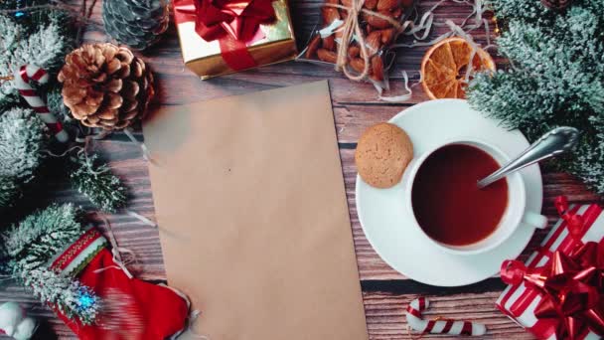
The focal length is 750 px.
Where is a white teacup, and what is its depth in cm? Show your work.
Pixel: (509, 215)
Opposite edges: (406, 168), (544, 227)
Apparent size = sqrt((544 - 406)**2 + (227 - 168)**2) = 150 px
Actual size ~ 11.4 cm
Distance from the camera = focal length * actual size / apparent size = 750 * 11.4 / 150 = 57.0 cm
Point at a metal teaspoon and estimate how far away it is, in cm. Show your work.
Pixel: (537, 152)
Opposite edges: (478, 185), (578, 130)
Apparent size = sqrt((578 - 478)**2 + (185 - 130)**2) = 114 px
Actual size ~ 7.9 cm
Distance from the camera = focal length * actual size / apparent size = 750 * 7.9 / 114 = 52.0 cm
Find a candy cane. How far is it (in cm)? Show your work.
Pixel: (439, 323)
Opposite edges: (406, 312), (483, 334)
Apparent size = sqrt((483 - 406)**2 + (334 - 312)**2) = 80 px
Actual size ~ 6.6 cm
Distance from the camera = focal length * actual size / apparent size = 750 * 6.6 / 80 = 61.9 cm
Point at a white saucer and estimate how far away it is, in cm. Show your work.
Pixel: (394, 215)
Opposite edges: (416, 280), (466, 101)
Apparent size = sqrt((466 - 416)**2 + (280 - 101)**2) = 186 px
Actual size ~ 14.8 cm
Distance from the camera = focal length * actual size / apparent size = 750 * 14.8 / 186 = 59.7 cm
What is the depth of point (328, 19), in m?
0.614
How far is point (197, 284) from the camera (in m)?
0.632
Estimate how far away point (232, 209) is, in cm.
63.4
